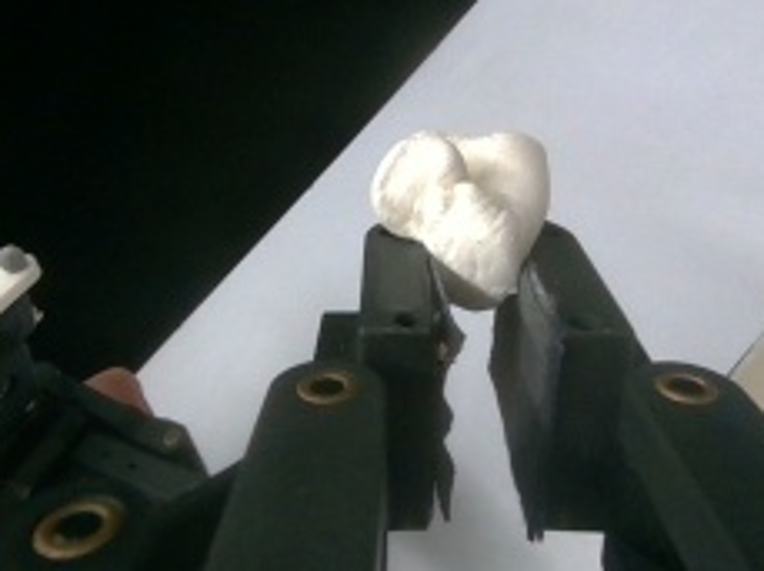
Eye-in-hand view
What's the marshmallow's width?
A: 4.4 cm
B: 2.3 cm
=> B
